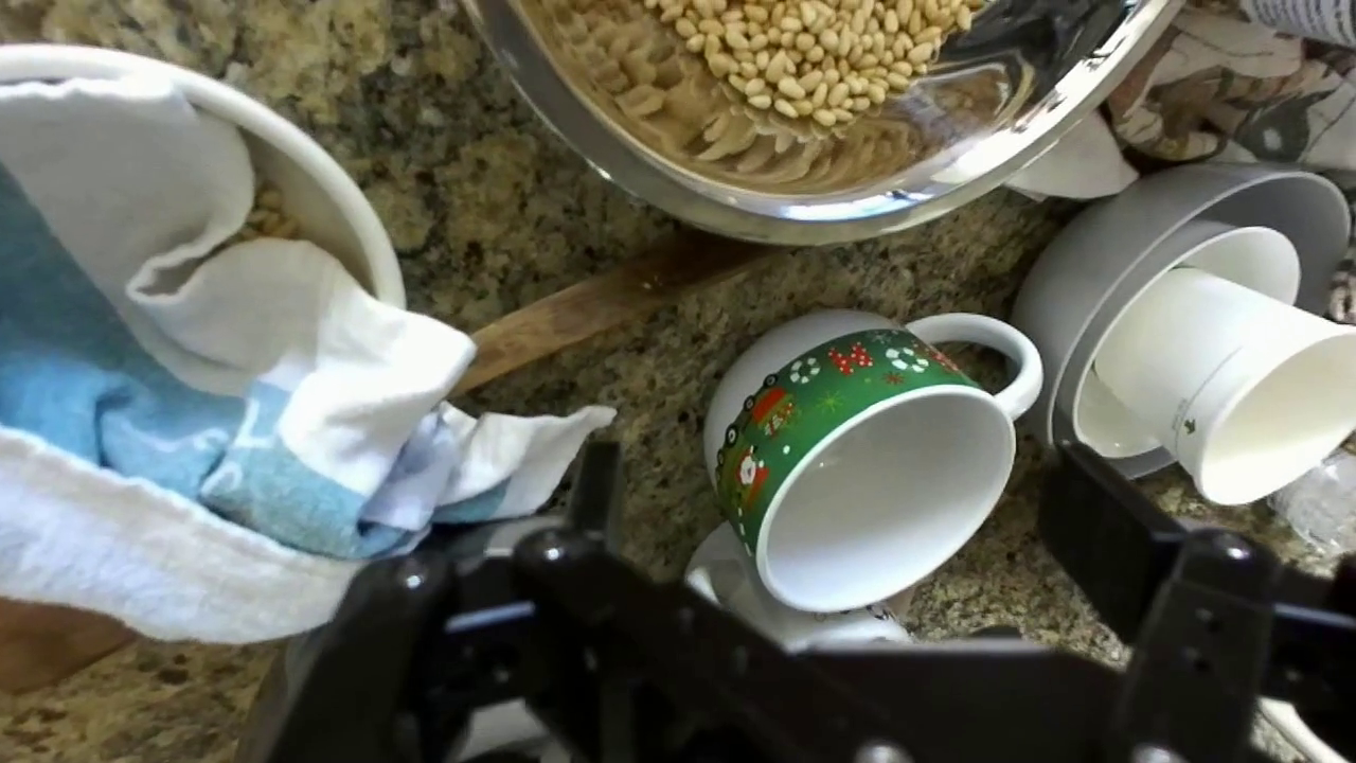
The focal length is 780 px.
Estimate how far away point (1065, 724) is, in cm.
8.3
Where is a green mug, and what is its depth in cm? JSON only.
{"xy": [817, 414], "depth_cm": 27.9}
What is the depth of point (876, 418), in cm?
36.1
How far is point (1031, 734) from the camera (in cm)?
8.2
